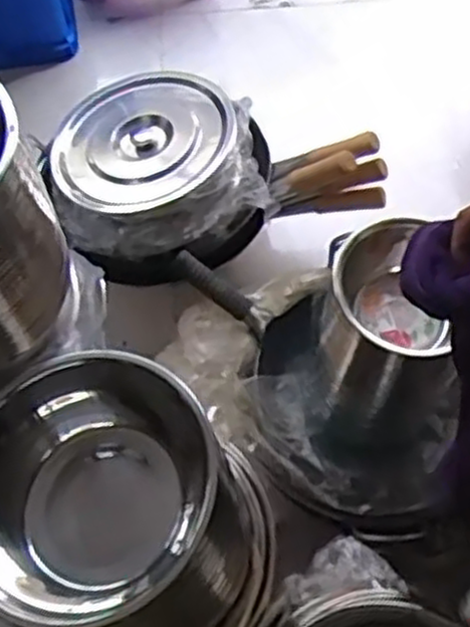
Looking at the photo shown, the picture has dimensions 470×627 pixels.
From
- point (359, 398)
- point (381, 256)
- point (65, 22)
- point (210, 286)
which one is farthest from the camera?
point (65, 22)

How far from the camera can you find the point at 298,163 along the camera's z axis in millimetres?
1201

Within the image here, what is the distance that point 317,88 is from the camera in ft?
6.900

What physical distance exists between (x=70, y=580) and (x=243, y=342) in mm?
474

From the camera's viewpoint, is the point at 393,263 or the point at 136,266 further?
the point at 136,266

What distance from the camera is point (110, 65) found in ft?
5.455

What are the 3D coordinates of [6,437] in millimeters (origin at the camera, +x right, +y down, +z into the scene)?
(-192, 100, 689)

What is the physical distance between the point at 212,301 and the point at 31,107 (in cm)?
71.2

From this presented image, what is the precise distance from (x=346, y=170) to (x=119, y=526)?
0.554 meters

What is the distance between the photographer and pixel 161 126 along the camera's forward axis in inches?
48.16

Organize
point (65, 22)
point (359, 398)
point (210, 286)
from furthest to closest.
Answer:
1. point (65, 22)
2. point (210, 286)
3. point (359, 398)

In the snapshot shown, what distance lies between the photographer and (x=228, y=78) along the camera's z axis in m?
1.888

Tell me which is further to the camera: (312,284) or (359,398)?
(312,284)

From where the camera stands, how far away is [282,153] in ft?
7.346

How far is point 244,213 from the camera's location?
1.186m

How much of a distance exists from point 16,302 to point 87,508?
0.238m

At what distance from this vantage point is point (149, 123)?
1.231m

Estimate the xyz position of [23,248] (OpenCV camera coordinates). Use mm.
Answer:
(-235, -76, 882)

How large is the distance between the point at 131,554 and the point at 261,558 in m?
0.246

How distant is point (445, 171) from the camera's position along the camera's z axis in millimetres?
1634

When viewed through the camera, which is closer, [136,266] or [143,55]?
[136,266]

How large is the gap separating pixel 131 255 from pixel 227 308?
0.574 ft

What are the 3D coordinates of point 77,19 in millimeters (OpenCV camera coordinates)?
(-338, -634, 1623)
